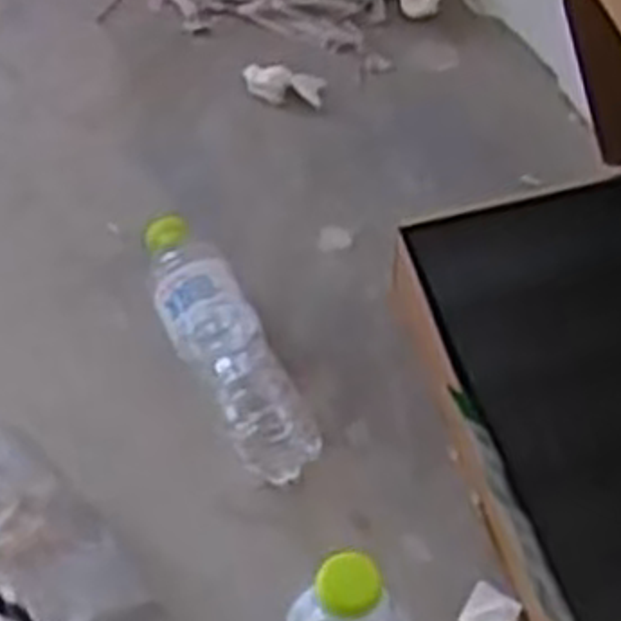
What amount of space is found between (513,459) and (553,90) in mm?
410

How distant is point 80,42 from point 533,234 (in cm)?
44.2

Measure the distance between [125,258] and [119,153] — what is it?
11.7cm

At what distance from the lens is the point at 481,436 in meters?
0.843

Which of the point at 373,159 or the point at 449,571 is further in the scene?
the point at 373,159

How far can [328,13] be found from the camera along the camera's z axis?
46.07 inches

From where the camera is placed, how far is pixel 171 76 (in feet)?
3.684

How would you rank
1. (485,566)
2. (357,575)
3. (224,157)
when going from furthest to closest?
(224,157) > (485,566) > (357,575)

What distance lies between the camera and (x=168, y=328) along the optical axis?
0.960 metres

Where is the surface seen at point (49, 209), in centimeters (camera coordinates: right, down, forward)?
(-20.7, -8.0, 107.6)

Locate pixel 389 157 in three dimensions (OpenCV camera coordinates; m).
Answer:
(0.065, -0.125, 1.086)

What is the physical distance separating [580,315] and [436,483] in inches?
6.11

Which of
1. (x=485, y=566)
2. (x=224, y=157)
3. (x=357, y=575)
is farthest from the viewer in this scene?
(x=224, y=157)

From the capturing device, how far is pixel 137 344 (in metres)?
0.964

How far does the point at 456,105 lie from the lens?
111.1cm

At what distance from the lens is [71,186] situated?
1.078 m

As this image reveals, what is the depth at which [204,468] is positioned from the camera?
0.919m

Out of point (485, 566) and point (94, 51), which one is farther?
point (94, 51)

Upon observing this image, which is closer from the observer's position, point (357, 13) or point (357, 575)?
point (357, 575)

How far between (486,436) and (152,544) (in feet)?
0.795

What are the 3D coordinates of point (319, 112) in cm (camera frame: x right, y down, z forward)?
(0.8, -16.5, 111.2)

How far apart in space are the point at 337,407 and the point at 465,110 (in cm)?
29.5

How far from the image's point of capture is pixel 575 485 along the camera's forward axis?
0.829 m
